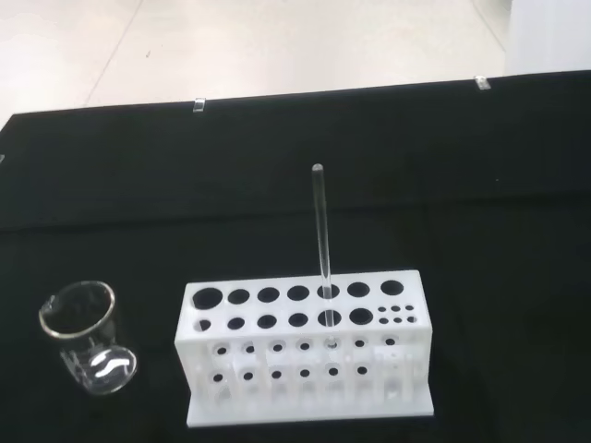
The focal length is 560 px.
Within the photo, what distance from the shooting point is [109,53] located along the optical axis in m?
2.672

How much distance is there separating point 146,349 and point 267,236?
0.690ft

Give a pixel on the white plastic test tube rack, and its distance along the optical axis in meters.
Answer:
(304, 354), 0.524 meters

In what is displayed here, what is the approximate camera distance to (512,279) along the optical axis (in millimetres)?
645

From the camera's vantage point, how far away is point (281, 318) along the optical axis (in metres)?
0.511

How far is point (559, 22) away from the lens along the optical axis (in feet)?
4.294

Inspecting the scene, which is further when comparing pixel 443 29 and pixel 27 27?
pixel 27 27

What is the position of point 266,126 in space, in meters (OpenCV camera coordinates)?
(-0.053, -0.160, 0.941)

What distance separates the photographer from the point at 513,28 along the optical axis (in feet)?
5.011

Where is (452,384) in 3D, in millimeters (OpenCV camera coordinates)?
(148, 157, 547)

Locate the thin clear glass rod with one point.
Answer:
(320,242)

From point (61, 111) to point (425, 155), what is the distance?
657mm

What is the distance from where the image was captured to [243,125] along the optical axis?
3.115 ft

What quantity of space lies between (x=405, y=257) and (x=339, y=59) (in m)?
1.923

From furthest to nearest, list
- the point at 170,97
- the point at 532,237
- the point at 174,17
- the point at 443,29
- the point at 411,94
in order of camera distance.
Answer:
1. the point at 174,17
2. the point at 443,29
3. the point at 170,97
4. the point at 411,94
5. the point at 532,237

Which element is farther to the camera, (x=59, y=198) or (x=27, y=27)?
(x=27, y=27)

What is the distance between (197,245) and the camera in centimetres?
72.8

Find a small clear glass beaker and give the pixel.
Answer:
[90, 337]

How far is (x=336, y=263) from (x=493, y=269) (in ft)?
0.597

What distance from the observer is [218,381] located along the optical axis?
0.552 metres
